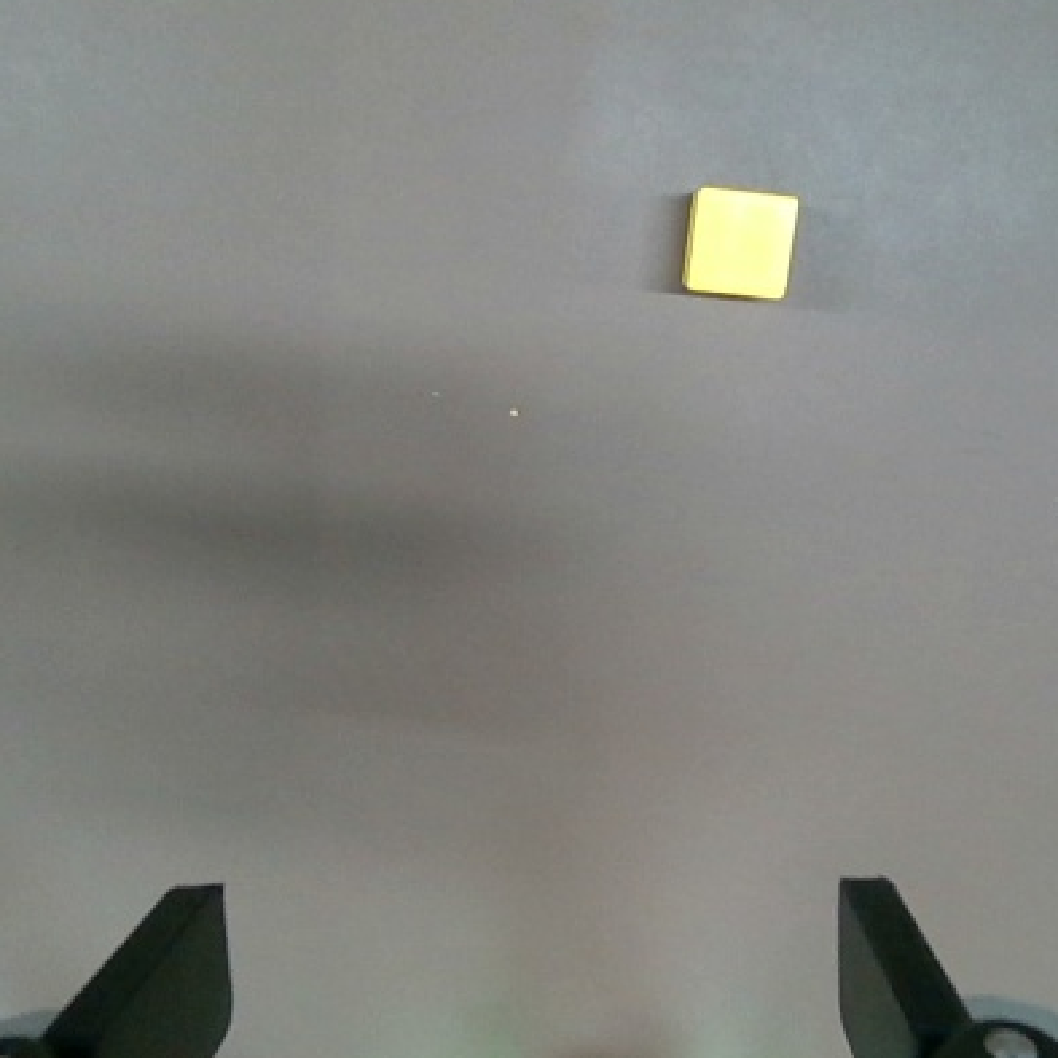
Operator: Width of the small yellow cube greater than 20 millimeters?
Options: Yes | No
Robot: Yes
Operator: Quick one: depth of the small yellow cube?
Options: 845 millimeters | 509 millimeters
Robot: 509 millimeters
